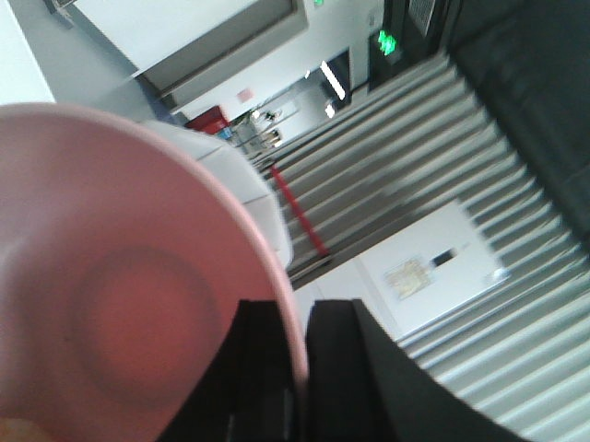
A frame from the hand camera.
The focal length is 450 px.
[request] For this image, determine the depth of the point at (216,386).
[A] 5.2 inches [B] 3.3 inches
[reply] B
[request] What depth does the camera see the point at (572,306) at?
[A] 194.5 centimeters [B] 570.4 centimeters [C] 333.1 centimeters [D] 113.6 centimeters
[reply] C
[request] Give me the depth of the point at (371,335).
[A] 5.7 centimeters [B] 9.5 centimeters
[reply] B
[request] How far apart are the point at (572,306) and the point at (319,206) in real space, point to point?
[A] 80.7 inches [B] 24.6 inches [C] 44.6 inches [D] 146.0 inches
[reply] A
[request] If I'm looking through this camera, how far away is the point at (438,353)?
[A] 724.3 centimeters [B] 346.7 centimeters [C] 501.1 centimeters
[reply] B
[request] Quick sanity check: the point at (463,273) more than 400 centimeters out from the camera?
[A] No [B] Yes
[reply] A
